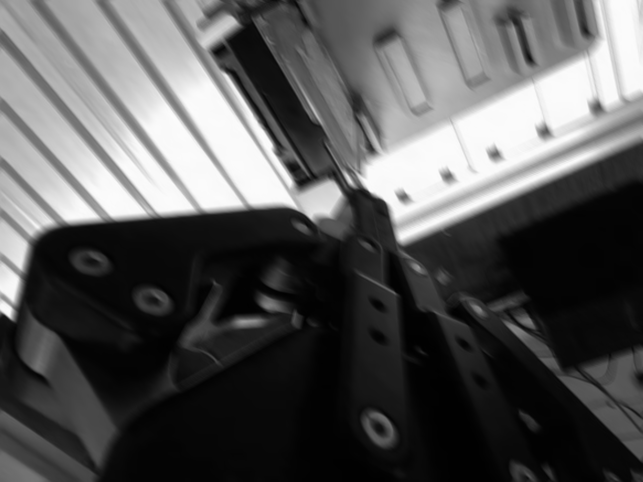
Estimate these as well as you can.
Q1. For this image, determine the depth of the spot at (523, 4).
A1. 11.0 inches.

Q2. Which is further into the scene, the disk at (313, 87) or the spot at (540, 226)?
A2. The spot at (540, 226).

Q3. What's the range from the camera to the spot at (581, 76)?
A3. 12.1 inches.

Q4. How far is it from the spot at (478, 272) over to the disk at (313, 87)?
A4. 51.1 inches.

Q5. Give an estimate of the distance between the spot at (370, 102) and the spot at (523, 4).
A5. 4.6 inches.

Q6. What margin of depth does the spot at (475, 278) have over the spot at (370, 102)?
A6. 42.4 inches.

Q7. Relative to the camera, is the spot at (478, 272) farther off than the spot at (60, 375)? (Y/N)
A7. Y.

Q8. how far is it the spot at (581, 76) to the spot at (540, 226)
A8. 42.2 inches.

